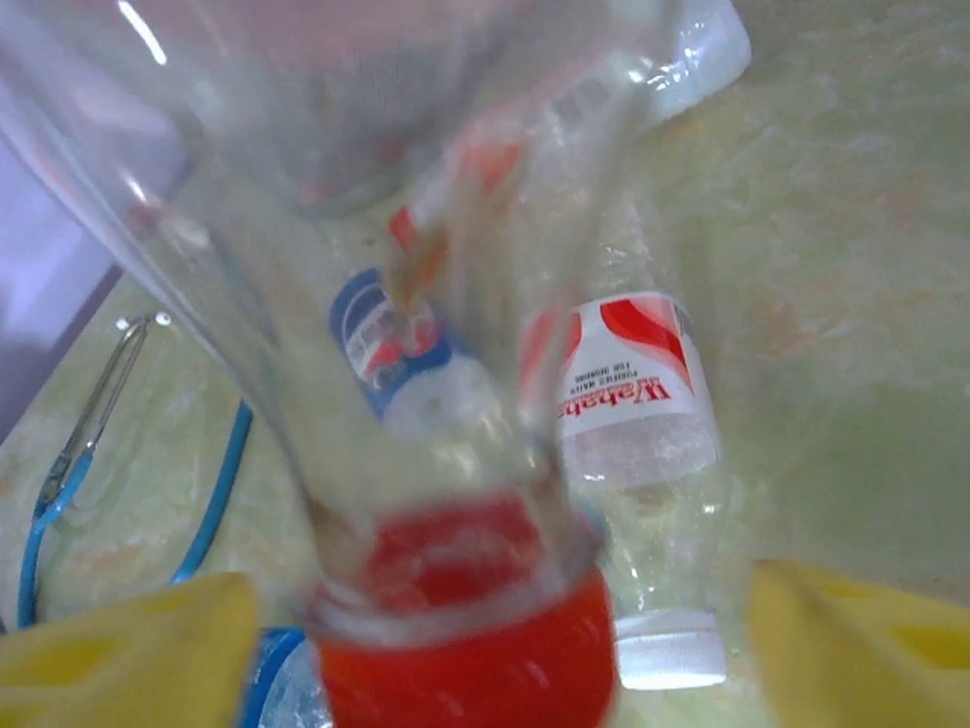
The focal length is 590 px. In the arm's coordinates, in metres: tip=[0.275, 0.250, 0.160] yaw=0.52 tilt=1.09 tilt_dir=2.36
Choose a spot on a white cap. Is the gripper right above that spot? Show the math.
White cap: pixel (669, 648)
Where the gripper would land: (663, 663)
Gap right in the image ≈ 0.002 m
Gap up in the image ≈ 0.003 m
Image right, in the arm's axes = (cos(yaw), sin(yaw)) = (cos(0.52), sin(0.52)) = (0.868, 0.497)
Image up, in the arm's axes = (-sin(yaw), cos(yaw)) = (-0.497, 0.868)
Move = gap right × image right + gap up × image up = 0.002 × (0.868, 0.497) + 0.003 × (-0.497, 0.868) = (0.000, 0.004) m
Target = tip + move = (0.275, 0.250) + (0.000, 0.004) = (0.275, 0.254) m
Length of the move = √(0.000² + 0.004²) = 0.004 m
Lined up (within 0.02 m)? 0.004 < 0.02, so yes
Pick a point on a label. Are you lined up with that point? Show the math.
Label: pixel (631, 367)
Where the gripper would land: (663, 663)
Gap right in the image ≈ 0.010 m (as if seen from straight overhead; perspective puts the point's pixel left of the landing spot)
Gap up in the image ≈ 0.084 m
Image right, in the arm's axes = (cos(yaw), sin(yaw)) = (cos(0.52), sin(0.52)) = (0.868, 0.497)
Image up, in the arm's axes = (-sin(yaw), cos(yaw)) = (-0.497, 0.868)
Move = gap right × image right + gap up × image up = 0.010 × (0.868, 0.497) + 0.084 × (-0.497, 0.868) = (-0.033, 0.078) m
Target = tip + move = (0.275, 0.250) + (-0.033, 0.078) = (0.242, 0.328) m
Length of the move = √((-0.033)² + 0.078²) = 0.085 m
Lined up (within 0.02 m)? 0.085 ≥ 0.02, so no
